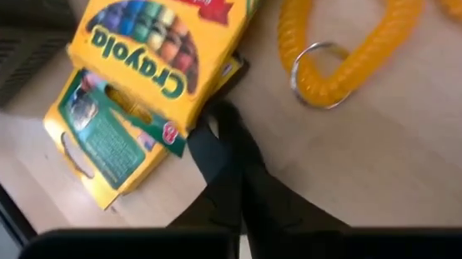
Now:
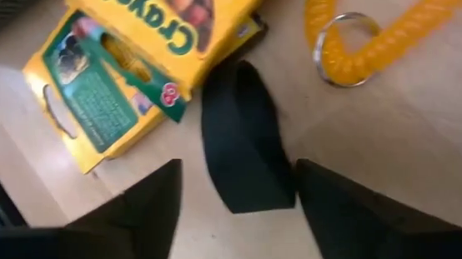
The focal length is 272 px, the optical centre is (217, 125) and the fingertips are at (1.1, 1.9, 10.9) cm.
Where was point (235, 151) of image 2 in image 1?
[231, 179]
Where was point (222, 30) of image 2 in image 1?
[206, 72]
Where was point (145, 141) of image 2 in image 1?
[154, 176]
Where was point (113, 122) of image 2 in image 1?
[124, 161]
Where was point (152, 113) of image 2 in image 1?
[156, 150]
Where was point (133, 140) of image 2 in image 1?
[142, 175]
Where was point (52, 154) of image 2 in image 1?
[74, 194]
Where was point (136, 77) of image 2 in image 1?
[139, 120]
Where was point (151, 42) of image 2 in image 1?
[147, 90]
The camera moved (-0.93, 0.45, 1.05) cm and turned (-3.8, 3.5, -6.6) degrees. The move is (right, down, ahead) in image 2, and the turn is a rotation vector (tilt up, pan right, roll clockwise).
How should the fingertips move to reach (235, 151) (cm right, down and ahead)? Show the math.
Match in image 1: (231, 179)
Lens distortion: small
Corrected for the turn = (231, 179) rotated by (3.8, -3.5, 6.6) degrees = (209, 161)
Shift in x = 209 - 235 = -26 px
Pixels from centre = 209 - 217 = -8 px
Depth = (focal length * move right - pixels from centre * move ahead) / shift = (272 * (-0.93) - (-8) * 1.05) / (-26) = (-252.96 - (-8.4)) / (-26) = -244.56 / (-26) = 9.4 cm
Right of the camera = (x - centre x) * depth / focal length = (235 - 217) * 9.4 / 272 = 0.6 cm
Down from the camera = (y - centre y) * depth / focal length = (151 - 125) * 9.4 / 272 = 0.9 cm
Offset = (right, down, depth) - fingertips = (0.6, 0.9, 9.4) - (1.1, 1.9, 10.9) = (-0.5, -1.0, -1.5) cm
Between the fingers? maybe
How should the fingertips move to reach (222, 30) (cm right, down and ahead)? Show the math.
Match in image 1: (206, 72)
Lens distortion: small
Corrected for the turn = (206, 72) rotated by (3.8, -3.5, 6.6) degrees = (196, 51)
Shift in x = 196 - 222 = -26 px
Pixels from centre = 196 - 217 = -21 px
Depth = (focal length * move right - pixels from centre * move ahead) / shift = (272 * (-0.93) - (-21) * 1.05) / (-26) = (-252.96 - (-22.05)) / (-26) = -230.91 / (-26) = 8.9 cm
Right of the camera = (x - centre x) * depth / focal length = (222 - 217) * 8.9 / 272 = 0.2 cm
Down from the camera = (y - centre y) * depth / focal length = (30 - 125) * 8.9 / 272 = -3.1 cm
Offset = (right, down, depth) - fingertips = (0.2, -3.1, 8.9) - (1.1, 1.9, 10.9) = (-0.9, -5.0, -2.0) cm
Between the fingers? no
